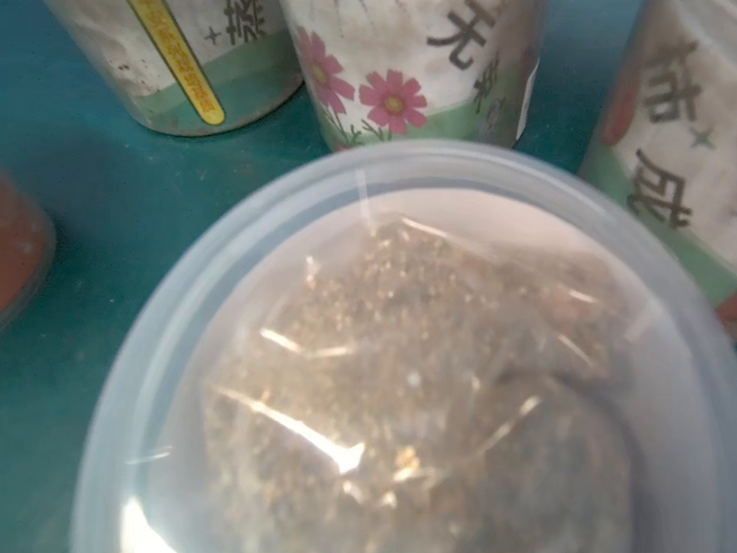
Figure out whether point x=156, y=17 or point x=645, y=33 is nearer the camera.
Answer: point x=645, y=33
how far point x=166, y=119 from point x=91, y=14
Round it.
Answer: 4 cm
Going by depth from the camera, is point x=34, y=117 the nearer one relative to point x=166, y=119?
Answer: no
What's the range from the camera to point x=91, y=14? Round it.
Answer: 14 cm
